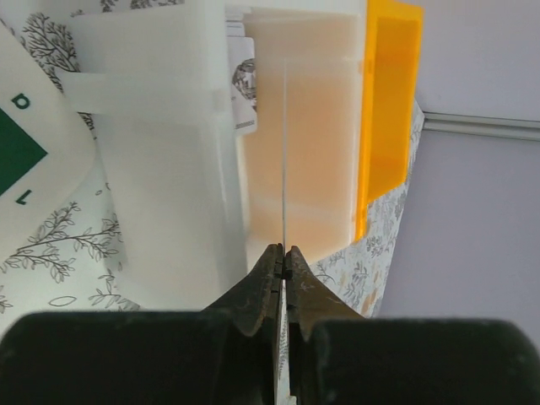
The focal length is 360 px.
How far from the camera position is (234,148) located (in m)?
0.12

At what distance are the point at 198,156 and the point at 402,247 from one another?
0.66 metres

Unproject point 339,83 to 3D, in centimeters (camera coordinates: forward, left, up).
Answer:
(19.1, -3.7, 6.3)

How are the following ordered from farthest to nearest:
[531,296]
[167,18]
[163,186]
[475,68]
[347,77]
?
1. [531,296]
2. [475,68]
3. [347,77]
4. [163,186]
5. [167,18]

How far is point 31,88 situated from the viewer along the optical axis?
135mm

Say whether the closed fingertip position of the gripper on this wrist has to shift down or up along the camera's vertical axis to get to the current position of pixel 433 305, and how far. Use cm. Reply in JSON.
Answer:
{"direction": "down", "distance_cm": 17.4}

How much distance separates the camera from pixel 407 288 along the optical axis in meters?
0.69

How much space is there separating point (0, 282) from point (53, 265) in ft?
0.06

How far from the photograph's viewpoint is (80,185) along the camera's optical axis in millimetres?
159

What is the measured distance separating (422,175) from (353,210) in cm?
54.3

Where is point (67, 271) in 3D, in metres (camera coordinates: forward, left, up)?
(0.161, 0.088, -0.030)

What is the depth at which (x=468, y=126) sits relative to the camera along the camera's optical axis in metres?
0.65

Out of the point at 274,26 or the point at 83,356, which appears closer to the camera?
the point at 83,356

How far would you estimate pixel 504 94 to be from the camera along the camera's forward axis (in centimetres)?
51.8

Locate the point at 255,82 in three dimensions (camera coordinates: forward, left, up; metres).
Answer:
(0.217, 0.008, 0.071)

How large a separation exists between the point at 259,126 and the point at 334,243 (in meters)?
0.09

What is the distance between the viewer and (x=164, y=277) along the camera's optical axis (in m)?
0.16

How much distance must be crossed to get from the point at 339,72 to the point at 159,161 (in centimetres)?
10.8

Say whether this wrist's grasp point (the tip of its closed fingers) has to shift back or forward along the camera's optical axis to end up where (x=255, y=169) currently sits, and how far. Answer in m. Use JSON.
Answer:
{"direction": "forward", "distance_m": 0.093}

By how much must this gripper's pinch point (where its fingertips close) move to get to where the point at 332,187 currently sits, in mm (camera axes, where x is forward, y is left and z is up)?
(67, -32, 29)

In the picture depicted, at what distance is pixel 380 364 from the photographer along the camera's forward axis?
31 millimetres

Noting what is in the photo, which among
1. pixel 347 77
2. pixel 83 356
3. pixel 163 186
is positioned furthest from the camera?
pixel 347 77

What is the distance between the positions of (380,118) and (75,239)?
24.2 cm

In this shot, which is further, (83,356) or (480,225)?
(480,225)

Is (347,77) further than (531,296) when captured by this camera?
No

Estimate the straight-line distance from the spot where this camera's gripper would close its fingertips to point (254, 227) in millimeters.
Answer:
112

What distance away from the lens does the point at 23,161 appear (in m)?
0.14
